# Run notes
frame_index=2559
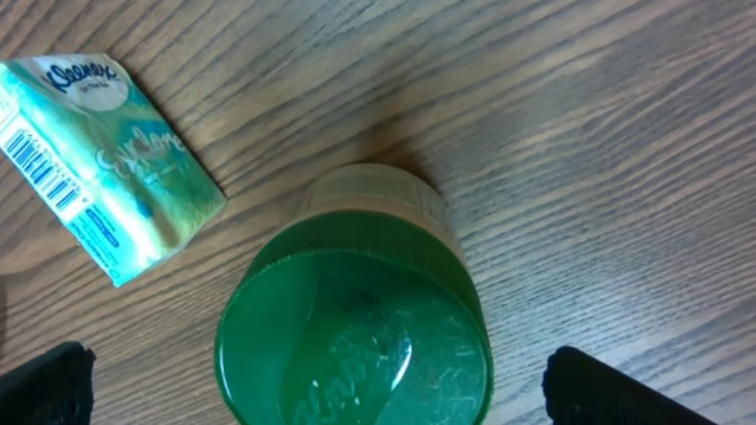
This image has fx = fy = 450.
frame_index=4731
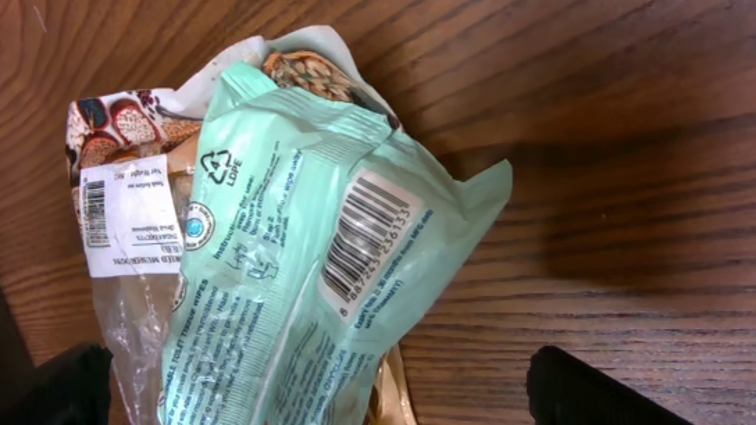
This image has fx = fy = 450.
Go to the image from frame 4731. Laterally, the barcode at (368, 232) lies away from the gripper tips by 8 millimeters right.
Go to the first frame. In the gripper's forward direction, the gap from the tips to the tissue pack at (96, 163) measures 56 millimeters.
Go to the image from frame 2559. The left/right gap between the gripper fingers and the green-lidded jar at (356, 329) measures 6 millimeters right.
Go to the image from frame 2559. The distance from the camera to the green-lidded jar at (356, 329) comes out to 98 millimeters.
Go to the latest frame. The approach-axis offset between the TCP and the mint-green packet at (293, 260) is 22 millimeters.
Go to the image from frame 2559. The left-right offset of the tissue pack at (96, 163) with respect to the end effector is 71 millimeters left.
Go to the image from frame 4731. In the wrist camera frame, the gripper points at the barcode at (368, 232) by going up.
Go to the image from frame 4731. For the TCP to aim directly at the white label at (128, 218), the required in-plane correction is 68 millimeters left and 4 millimeters up.
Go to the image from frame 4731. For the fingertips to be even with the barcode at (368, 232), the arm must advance 11 millimeters.
